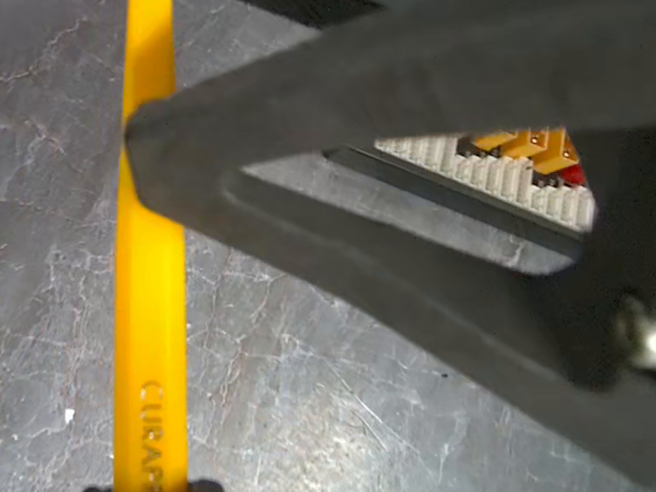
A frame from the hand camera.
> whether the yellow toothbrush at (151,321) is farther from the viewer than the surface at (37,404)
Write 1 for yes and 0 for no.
0
